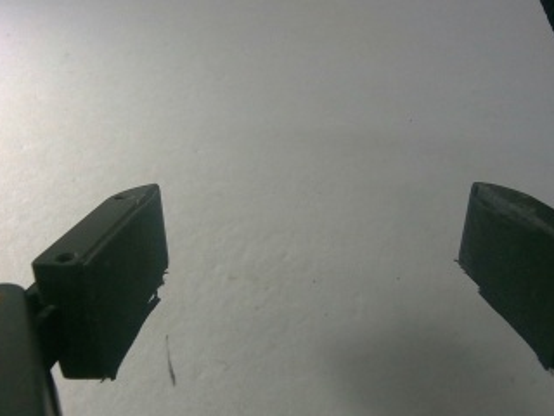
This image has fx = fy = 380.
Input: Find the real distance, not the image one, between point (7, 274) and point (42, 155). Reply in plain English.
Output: Between point (7, 274) and point (42, 155), the distance is 5.3 centimeters.
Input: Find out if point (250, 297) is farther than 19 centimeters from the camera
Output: No
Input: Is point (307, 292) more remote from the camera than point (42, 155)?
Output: No
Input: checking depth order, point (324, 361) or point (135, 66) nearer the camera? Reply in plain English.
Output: Comparing point (324, 361) and point (135, 66), the smaller distance from the camera belongs to point (324, 361).
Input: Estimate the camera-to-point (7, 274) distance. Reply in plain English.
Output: Relative to the camera, point (7, 274) sits at a depth of 13.2 centimeters.
